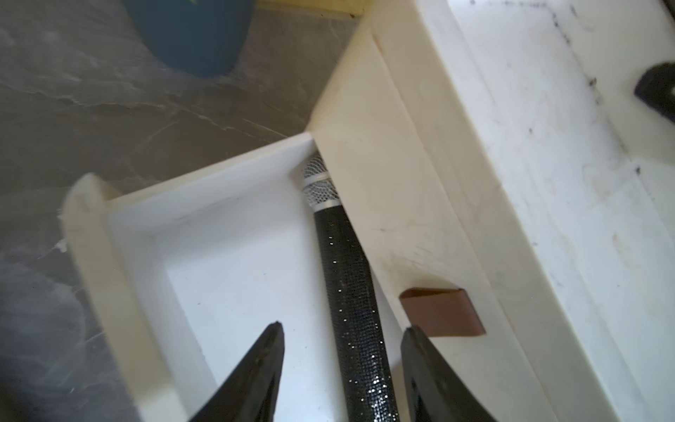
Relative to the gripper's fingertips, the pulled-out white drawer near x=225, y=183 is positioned 74 mm to the left, 30 mm up and 81 mm forward.
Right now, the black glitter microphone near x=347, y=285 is 85 mm from the gripper tips.
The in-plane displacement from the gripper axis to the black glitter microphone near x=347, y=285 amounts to 6 mm to the right and 45 mm down.
